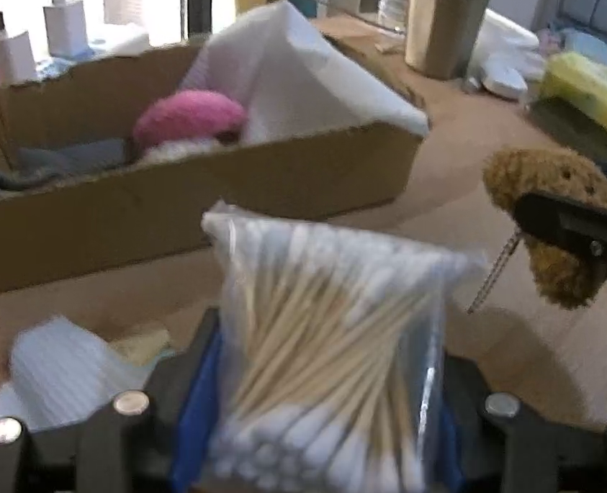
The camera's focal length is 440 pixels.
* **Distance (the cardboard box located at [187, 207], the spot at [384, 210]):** 125 millimetres
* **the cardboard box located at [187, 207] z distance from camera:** 207 millimetres
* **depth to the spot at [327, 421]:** 84 millimetres
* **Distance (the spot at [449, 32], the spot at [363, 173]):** 244 millimetres
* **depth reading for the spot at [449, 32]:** 379 millimetres
